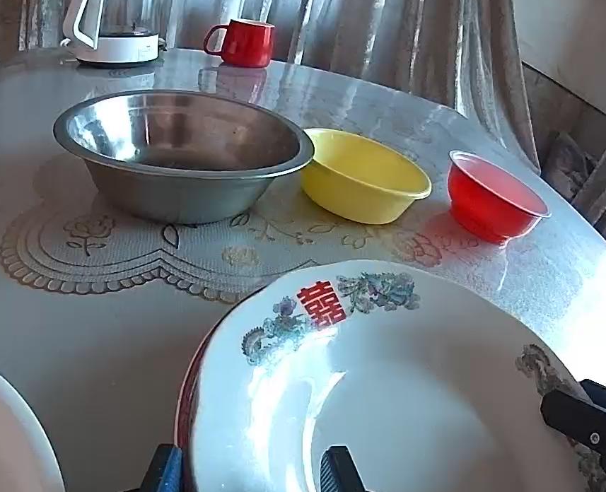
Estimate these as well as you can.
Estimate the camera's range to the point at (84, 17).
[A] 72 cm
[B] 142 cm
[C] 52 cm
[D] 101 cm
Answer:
C
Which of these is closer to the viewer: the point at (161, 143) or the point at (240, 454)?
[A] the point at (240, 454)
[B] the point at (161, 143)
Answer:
A
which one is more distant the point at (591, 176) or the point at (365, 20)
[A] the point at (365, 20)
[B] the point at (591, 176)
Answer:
B
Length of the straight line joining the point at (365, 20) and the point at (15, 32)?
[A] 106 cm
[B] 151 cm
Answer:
B
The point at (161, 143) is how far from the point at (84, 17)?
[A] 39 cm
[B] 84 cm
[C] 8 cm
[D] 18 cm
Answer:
A
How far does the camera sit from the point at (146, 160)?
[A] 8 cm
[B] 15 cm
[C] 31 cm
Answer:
C
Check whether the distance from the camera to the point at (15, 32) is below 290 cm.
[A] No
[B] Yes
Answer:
B
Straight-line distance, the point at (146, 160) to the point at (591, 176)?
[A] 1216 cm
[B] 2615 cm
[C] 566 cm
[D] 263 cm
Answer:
D
